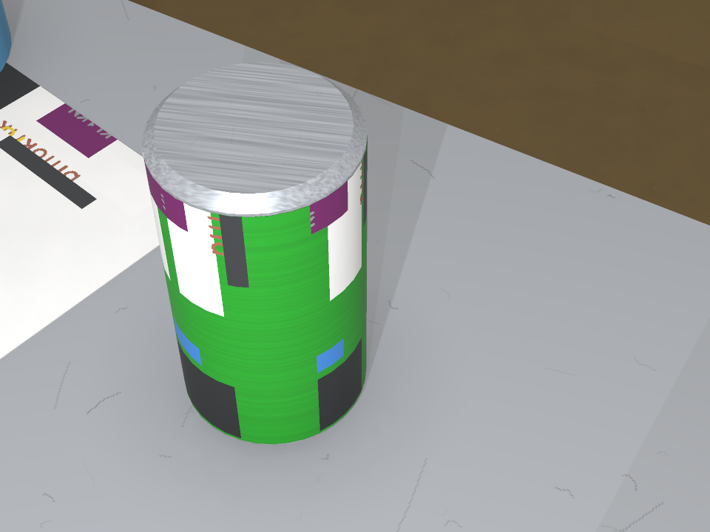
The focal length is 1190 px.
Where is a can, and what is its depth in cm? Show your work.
Position in the image: (264, 246)
Edges: (161, 253), (366, 253)
Size in pixels = 366 - 161 = 205 px
Actual size ≈ 6.3 cm
Distance from the camera = focal length × actual size / size in pixels = 1190 × 6.3 / 205 = 36.6 cm
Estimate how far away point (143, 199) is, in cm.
49.8
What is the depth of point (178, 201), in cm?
33.3
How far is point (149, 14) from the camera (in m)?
0.59
